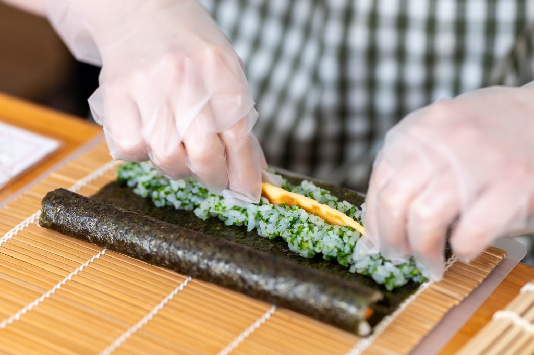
the nori seaweed sheet located at (x=209, y=256) depth estimate ... 0.51 meters
larger camera distance point (x=458, y=25) or point (x=150, y=278) ... point (x=458, y=25)
point (x=86, y=167) camera range ... 0.63 meters
the nori seaweed sheet located at (x=209, y=256) → point (x=150, y=278) length ... 0.04 meters
depth of the yellow omelette strip located at (x=308, y=206) ... 0.56 meters
point (x=2, y=203) distance from lens ... 0.60 meters
